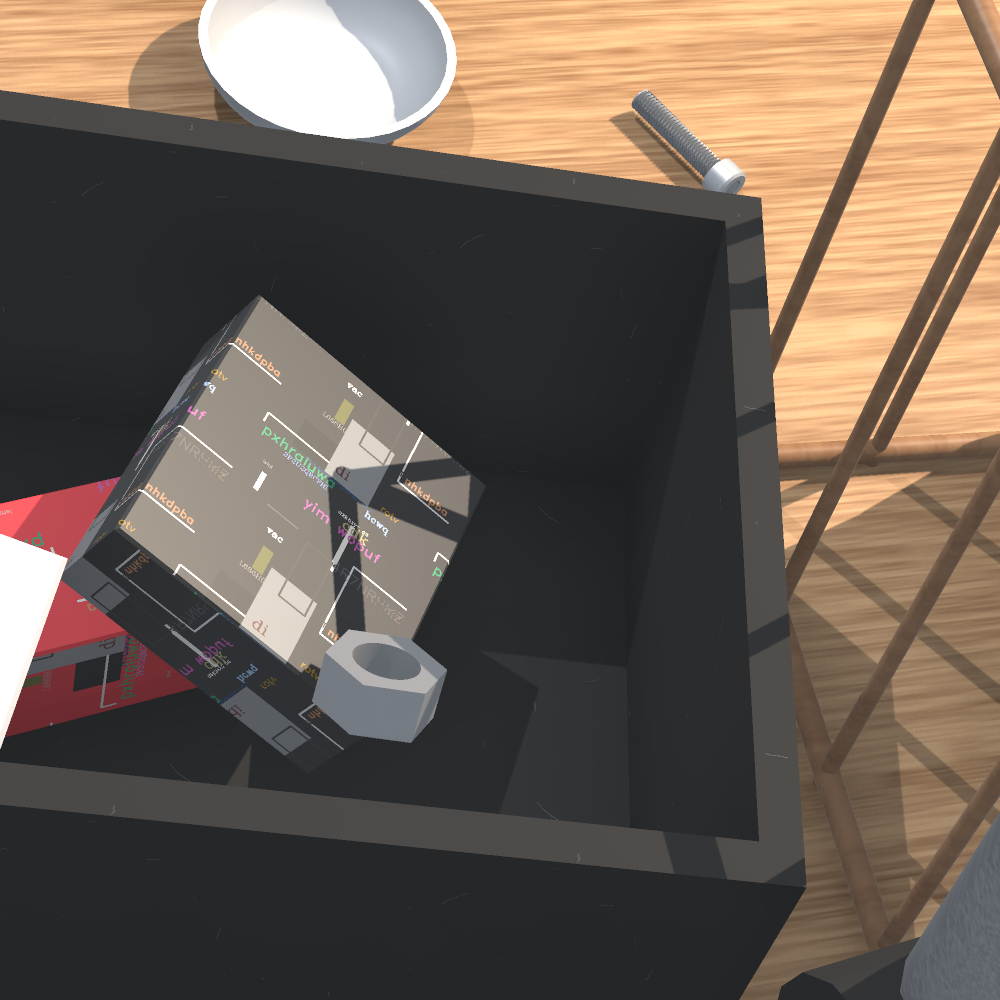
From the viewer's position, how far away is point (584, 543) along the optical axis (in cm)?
74.4

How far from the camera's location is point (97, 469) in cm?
72.7

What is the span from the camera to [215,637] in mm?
615

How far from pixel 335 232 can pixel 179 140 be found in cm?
4.9

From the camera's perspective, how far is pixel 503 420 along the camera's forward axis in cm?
73.3

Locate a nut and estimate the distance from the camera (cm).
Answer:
(379, 686), 59.5 cm

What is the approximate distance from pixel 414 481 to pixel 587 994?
14.4 cm

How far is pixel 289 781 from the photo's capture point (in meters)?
0.680

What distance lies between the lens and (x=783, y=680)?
58.5 centimetres

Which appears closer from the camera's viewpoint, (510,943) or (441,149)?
(510,943)

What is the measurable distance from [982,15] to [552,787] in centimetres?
23.4

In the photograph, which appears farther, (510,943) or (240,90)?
(240,90)

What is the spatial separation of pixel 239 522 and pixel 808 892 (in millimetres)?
188

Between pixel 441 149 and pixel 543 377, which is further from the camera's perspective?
pixel 441 149

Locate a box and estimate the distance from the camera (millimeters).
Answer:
(273, 527), 630 millimeters

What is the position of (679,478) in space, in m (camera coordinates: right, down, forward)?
(0.047, -0.006, 0.683)

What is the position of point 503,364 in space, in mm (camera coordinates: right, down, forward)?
(1, -37, 713)

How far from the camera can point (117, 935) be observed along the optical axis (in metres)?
0.575

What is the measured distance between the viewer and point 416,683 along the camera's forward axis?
0.601 meters
